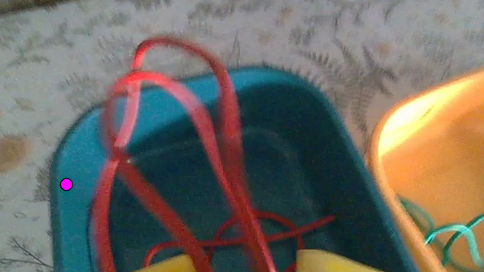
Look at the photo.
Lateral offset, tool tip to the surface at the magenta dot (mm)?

left 98 mm

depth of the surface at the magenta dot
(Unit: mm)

192 mm

